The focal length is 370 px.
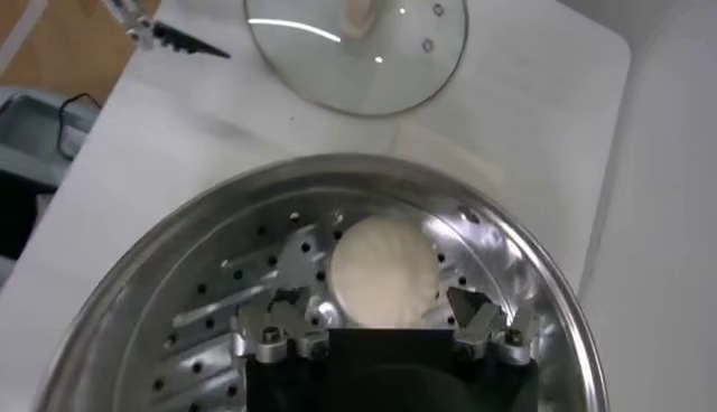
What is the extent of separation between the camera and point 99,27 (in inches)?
45.26

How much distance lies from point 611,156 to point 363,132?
0.36m

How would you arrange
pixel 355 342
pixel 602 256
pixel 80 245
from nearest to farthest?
pixel 355 342, pixel 80 245, pixel 602 256

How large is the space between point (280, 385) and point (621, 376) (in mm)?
449

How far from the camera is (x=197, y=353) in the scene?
240 mm

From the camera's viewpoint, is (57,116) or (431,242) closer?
(431,242)

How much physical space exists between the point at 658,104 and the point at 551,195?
18.2 cm

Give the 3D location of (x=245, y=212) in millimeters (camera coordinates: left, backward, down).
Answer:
(78, -246, 3)

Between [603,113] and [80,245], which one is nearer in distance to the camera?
[80,245]

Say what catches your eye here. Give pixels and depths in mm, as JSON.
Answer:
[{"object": "perforated floor", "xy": [223, 325], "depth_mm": 246}]

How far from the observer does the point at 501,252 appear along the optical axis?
241 millimetres

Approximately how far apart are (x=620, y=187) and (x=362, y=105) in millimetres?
363

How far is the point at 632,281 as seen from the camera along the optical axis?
42.9cm

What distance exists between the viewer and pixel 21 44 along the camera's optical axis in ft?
3.61

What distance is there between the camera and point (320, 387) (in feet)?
0.42

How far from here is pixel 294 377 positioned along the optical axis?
134 mm

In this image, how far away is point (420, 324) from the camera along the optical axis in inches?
10.79

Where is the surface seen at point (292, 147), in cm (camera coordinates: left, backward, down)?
(8.1, -42.4, -7.0)
